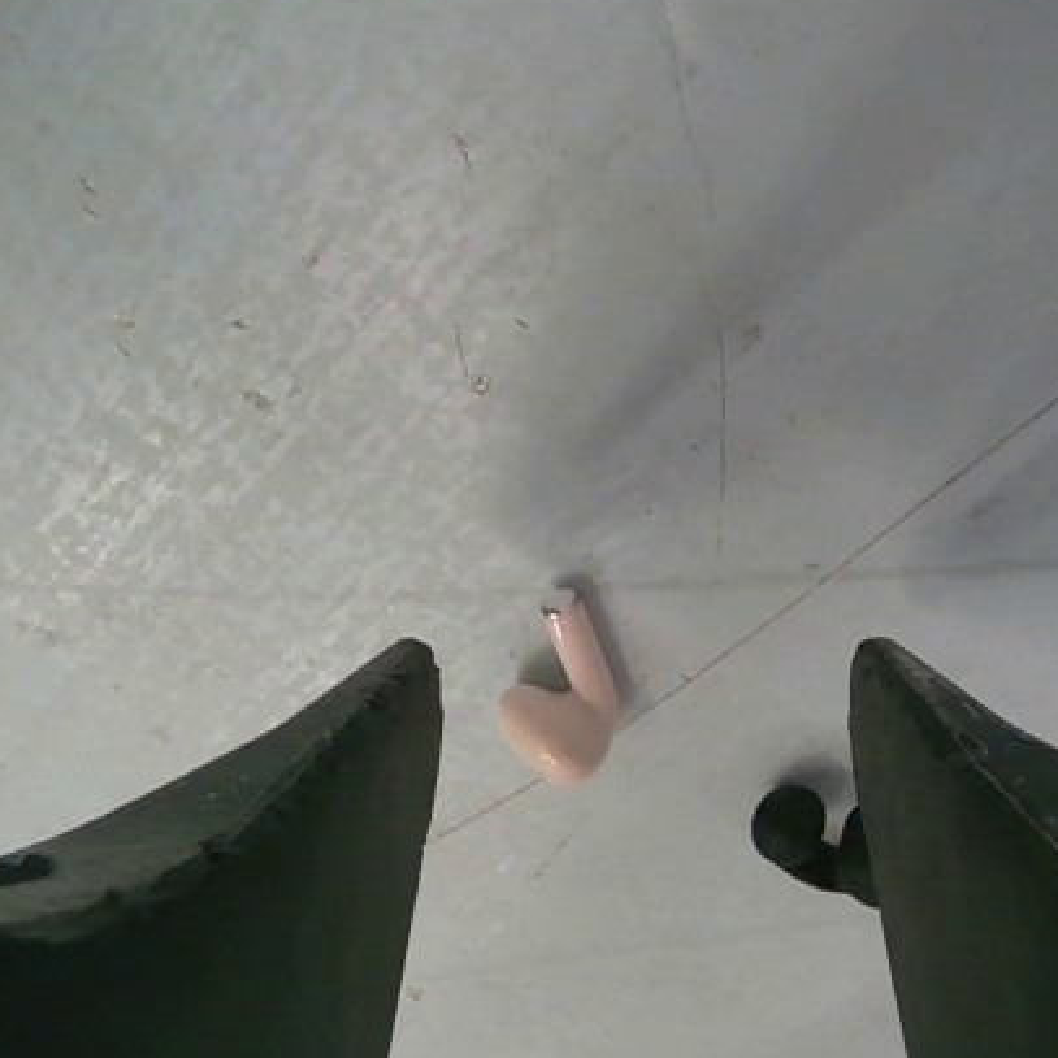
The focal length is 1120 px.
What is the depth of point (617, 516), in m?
0.159
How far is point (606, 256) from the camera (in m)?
0.138
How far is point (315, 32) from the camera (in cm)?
12.8
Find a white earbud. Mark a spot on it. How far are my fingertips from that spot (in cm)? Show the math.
Where the fingertips would meet: at (638, 659), depth ≈ 14.9 cm
White earbud: at (562, 723), depth ≈ 17.3 cm
Ahead = object depth - fingertip depth = 17.3 - 14.9 = 2.4 cm
Right of the fingertips ≈ -1.2 cm
Down from the fingertips ≈ 1.3 cm
Distance = √(ahead² + right² + down²) = √(2.4² + (-1.2)² + 1.3²) = 3.0 cm
